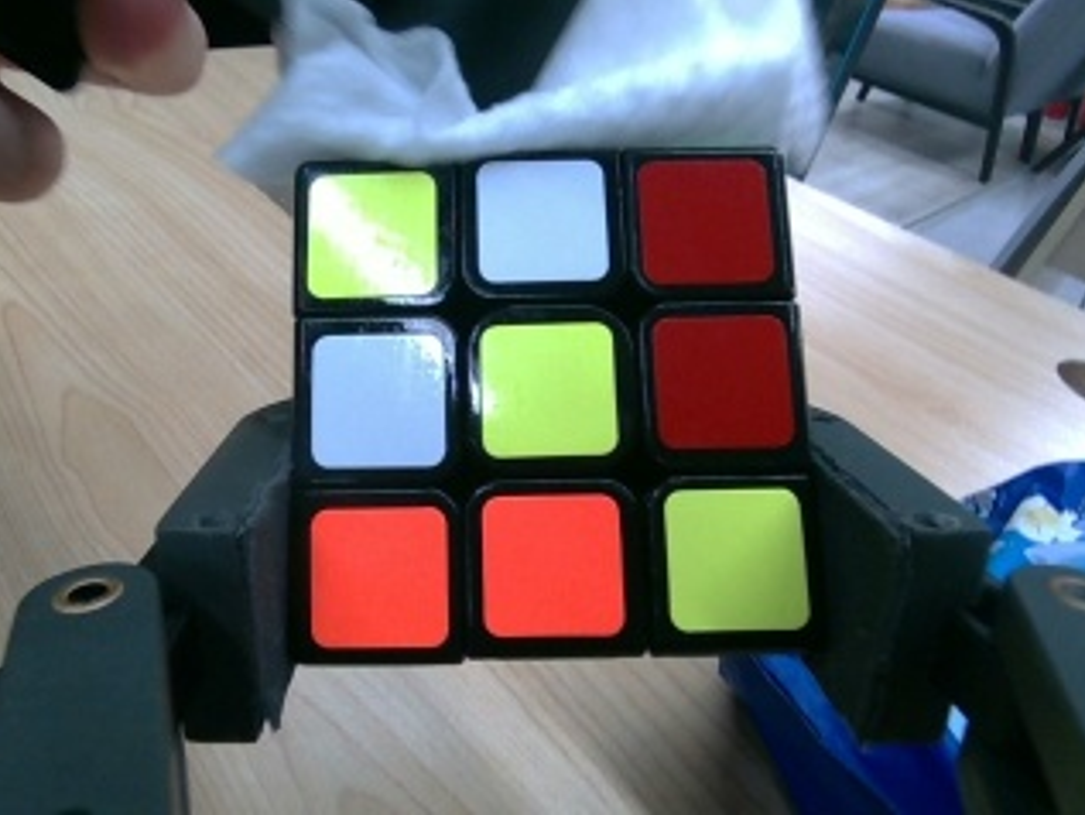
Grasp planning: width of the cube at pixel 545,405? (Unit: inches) about 2.3 in
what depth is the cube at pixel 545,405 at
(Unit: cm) about 8.3 cm
